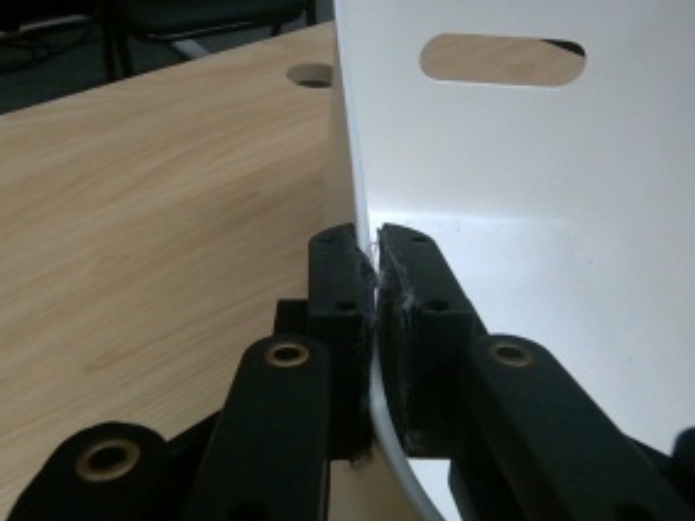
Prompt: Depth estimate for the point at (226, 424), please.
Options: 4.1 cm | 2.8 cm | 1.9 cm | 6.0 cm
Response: 6.0 cm

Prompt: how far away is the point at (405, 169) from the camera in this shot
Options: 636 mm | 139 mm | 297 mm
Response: 297 mm

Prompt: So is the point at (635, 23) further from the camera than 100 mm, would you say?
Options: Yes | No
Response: Yes

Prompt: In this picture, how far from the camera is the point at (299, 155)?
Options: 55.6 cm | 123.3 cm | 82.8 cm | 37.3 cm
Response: 37.3 cm

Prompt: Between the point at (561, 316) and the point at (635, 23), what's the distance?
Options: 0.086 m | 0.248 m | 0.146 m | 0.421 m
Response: 0.146 m

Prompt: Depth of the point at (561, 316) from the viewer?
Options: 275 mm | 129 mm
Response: 275 mm

